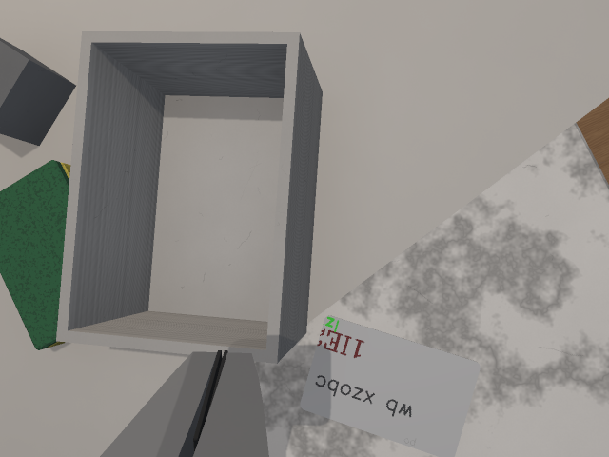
Give me the depth of the cube at pixel (x=29, y=95).

29.3 cm

Tell me the distance from the camera to point (x=557, y=190).

27.8 cm

From where this photo was taken, how far away is the card at pixel (x=390, y=387)?

28.6 cm

What's the camera depth reading for the bin at pixel (x=191, y=192)?

30.4 cm

Please compare the sponge at pixel (x=35, y=248) and point (x=257, y=68) and say which is nearer to the camera.

point (x=257, y=68)

